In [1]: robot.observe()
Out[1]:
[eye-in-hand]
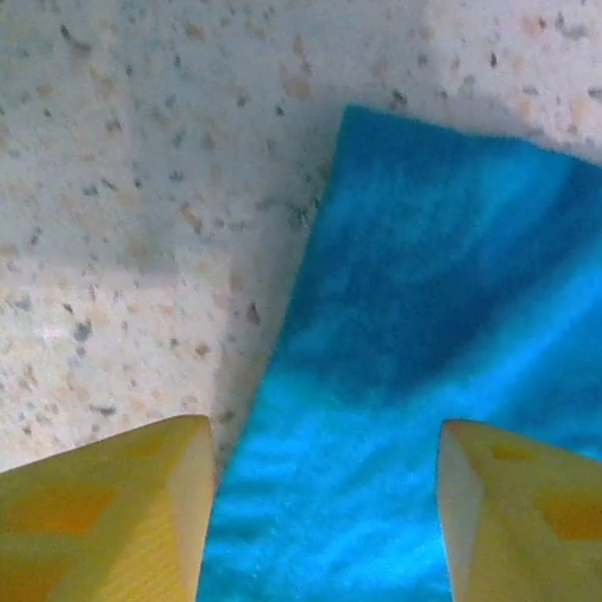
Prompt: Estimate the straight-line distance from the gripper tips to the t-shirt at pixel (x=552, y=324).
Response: Approximately 52mm.

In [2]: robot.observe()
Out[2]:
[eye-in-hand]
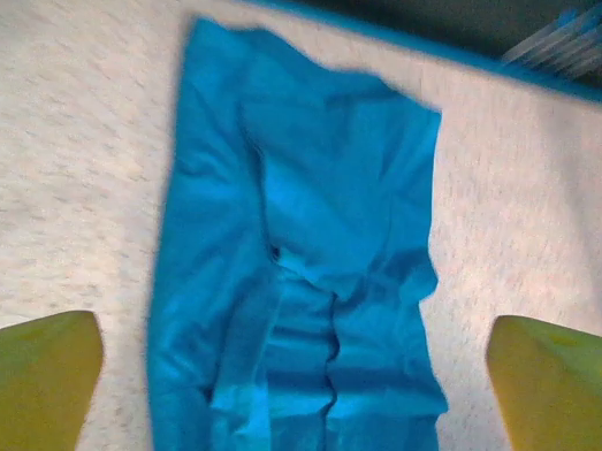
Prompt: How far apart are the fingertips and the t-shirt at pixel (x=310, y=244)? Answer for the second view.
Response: I'd put it at 277mm.

